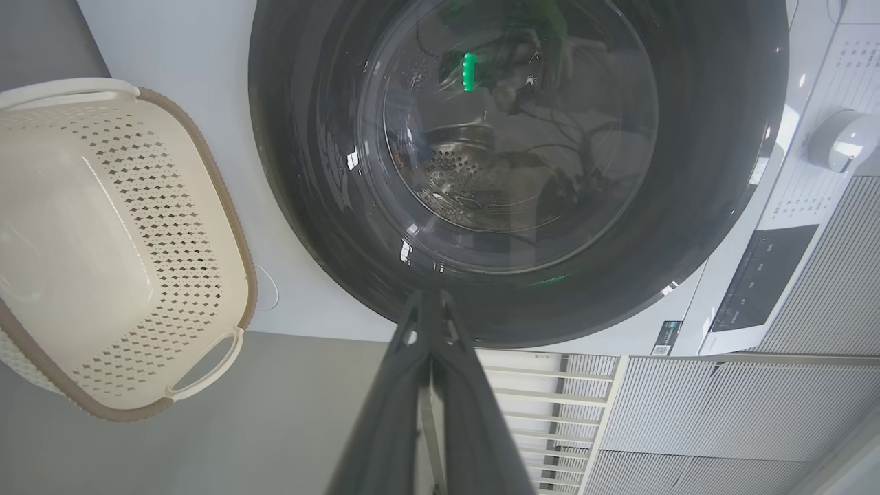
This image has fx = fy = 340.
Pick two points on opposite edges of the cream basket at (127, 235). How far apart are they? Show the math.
Actual size ≈ 30.3 cm
Edge pixels: (127, 84), (127, 420)
Apparent size = 420 − 84 = 336 px
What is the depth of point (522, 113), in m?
0.34
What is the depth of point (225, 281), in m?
0.44
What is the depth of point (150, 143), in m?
0.36
